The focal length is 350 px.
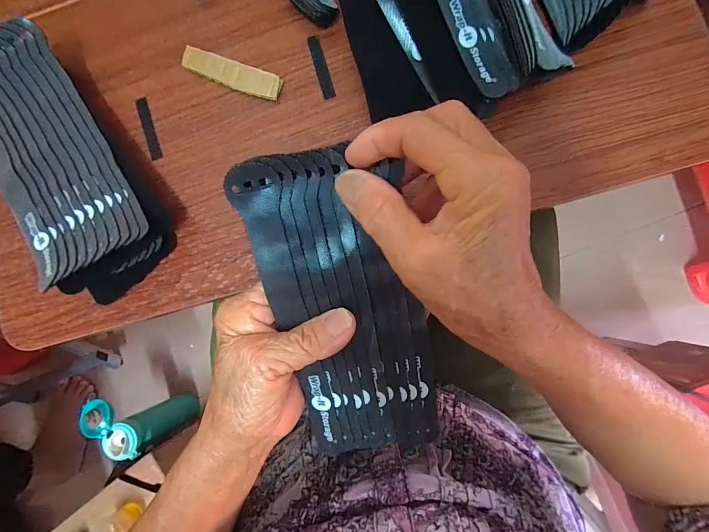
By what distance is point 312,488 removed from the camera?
256 mm

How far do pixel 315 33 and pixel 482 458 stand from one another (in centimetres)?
36.3

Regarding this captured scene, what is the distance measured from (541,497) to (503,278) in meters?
0.242

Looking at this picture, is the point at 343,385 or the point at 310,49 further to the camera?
the point at 310,49

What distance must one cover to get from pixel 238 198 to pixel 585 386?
7.62 inches

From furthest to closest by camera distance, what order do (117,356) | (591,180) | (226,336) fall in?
1. (117,356)
2. (591,180)
3. (226,336)

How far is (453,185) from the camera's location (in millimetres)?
145

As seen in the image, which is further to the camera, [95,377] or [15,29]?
[95,377]

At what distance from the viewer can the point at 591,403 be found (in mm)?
177

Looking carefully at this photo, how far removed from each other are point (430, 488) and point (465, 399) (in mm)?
144

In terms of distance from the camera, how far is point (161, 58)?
295 mm

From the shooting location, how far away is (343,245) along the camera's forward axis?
199 mm

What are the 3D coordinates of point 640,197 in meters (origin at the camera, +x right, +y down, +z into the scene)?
(0.594, -0.142, 0.738)

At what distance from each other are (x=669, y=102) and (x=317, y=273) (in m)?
0.280

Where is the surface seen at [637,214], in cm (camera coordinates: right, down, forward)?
(59.1, -10.8, 74.2)

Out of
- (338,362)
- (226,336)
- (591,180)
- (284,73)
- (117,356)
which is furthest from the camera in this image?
(117,356)

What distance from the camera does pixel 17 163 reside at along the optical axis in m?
0.263

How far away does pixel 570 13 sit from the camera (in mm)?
240

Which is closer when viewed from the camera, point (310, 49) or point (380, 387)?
point (380, 387)

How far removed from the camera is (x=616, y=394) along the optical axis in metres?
0.179

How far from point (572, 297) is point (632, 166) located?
683 millimetres

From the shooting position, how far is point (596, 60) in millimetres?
260

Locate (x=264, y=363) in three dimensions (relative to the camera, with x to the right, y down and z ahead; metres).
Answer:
(-0.047, 0.051, 0.186)
